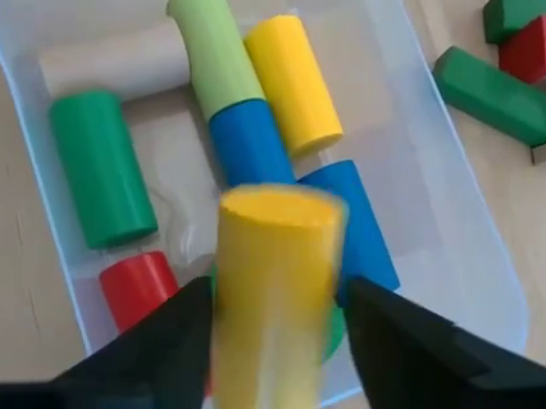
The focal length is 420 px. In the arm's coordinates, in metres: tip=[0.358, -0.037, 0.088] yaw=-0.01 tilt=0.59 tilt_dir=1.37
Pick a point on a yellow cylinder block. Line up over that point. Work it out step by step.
Yellow cylinder block: at (271, 301)
Where the gripper would land: (278, 300)
Error right in the image ≈ -0.007 m
Error up in the image ≈ -0.002 m
Image right, in the arm's axes = (cos(yaw), sin(yaw)) = (cos(-0.01), sin(-0.01)) = (1.000, -0.010)
Image up, in the arm's axes = (-sin(yaw), cos(yaw)) = (0.010, 1.000)
Move = error right · image right + error up · image up = -0.007 · (1.000, -0.010) + (-0.002) · (0.010, 1.000) = (-0.007, -0.002) m
Target = tip + move = (0.358, -0.037) + (-0.007, -0.002) = (0.351, -0.039) m
Distance to move = √((-0.007)² + (-0.002)²) = 0.007 m
Lined up to begin with (within 0.02 m)? 0.007 < 0.02, so yes
